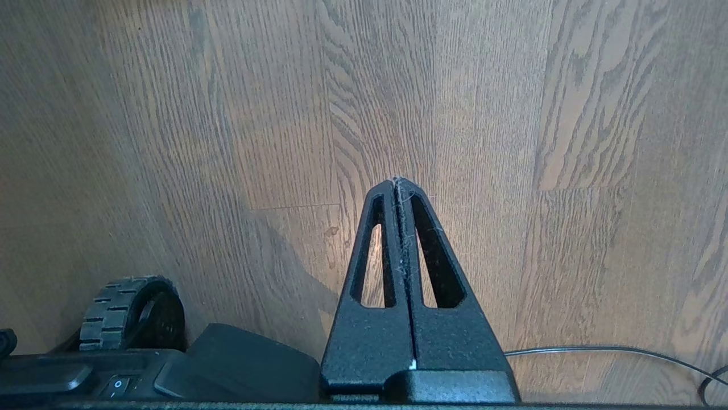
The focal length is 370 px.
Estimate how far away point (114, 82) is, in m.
0.424
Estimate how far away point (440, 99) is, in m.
0.422
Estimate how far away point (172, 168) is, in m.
0.466
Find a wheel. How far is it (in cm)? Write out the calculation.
Position in the image: (135, 314)
Edges: (85, 313), (183, 312)
Apparent size = sqrt((183 - 85)^2 + (313 - 312)^2) = 98 px
Real size: about 12.2 cm
Depth = focal length * real size / apparent size = 370 * 12.2 / 98 = 46.1 cm
